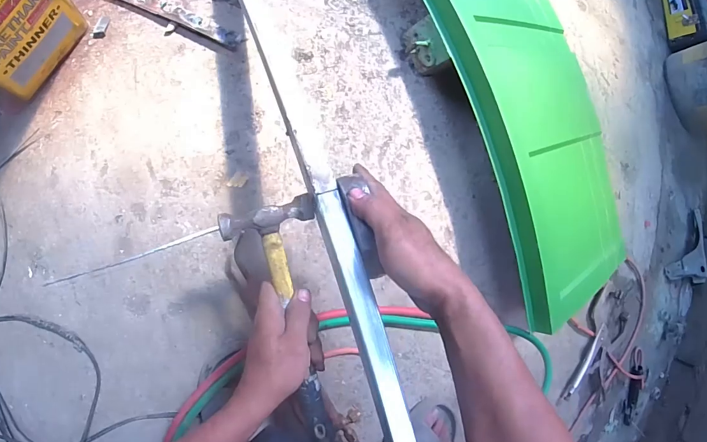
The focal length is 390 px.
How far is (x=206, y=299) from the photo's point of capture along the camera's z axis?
0.521 m

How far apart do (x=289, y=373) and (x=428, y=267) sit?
0.163 m

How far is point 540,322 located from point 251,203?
0.479 metres

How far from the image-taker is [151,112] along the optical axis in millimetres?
496

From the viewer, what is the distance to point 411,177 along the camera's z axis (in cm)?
60.9

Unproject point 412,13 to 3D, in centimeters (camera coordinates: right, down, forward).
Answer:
(11.4, -37.5, 62.3)

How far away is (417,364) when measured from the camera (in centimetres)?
61.7

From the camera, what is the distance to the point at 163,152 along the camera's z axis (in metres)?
0.501

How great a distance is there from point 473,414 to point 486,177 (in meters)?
0.448

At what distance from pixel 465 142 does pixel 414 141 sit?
99mm

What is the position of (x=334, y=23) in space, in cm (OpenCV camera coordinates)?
(-1.9, -32.2, 57.4)

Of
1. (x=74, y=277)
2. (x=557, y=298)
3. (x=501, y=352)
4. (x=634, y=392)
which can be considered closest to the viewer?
(x=501, y=352)

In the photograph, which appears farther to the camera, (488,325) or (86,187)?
(86,187)

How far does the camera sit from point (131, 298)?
1.589 feet

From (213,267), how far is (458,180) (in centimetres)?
41.0

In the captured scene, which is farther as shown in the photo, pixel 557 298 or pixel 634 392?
pixel 634 392

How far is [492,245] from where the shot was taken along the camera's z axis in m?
0.650

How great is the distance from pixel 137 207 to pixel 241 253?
0.169 meters

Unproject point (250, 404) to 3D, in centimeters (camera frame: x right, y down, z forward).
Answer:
(-9.5, 17.2, 32.7)

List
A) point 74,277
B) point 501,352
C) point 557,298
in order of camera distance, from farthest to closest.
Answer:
1. point 557,298
2. point 74,277
3. point 501,352

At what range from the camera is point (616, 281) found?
77.4 cm

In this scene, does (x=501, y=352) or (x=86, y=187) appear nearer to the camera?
(x=501, y=352)

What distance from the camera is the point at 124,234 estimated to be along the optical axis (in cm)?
48.2
